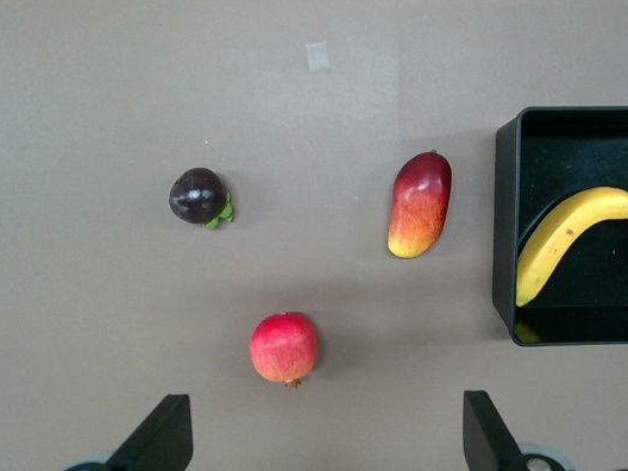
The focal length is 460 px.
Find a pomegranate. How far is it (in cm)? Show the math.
Position in the image: (282, 341)
Endpoints: (283, 313), (283, 382)
Apparent size = 382 - 313 = 69 px
Real size ≈ 7.6 cm
Distance from the camera = focal length * real size / apparent size = 460 * 7.6 / 69 = 50.7 cm
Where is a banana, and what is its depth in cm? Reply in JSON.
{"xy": [589, 206], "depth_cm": 51.4}
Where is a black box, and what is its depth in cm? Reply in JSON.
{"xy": [621, 288], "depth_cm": 56.6}
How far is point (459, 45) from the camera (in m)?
0.526
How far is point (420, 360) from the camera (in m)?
0.575
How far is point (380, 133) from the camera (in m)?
0.538
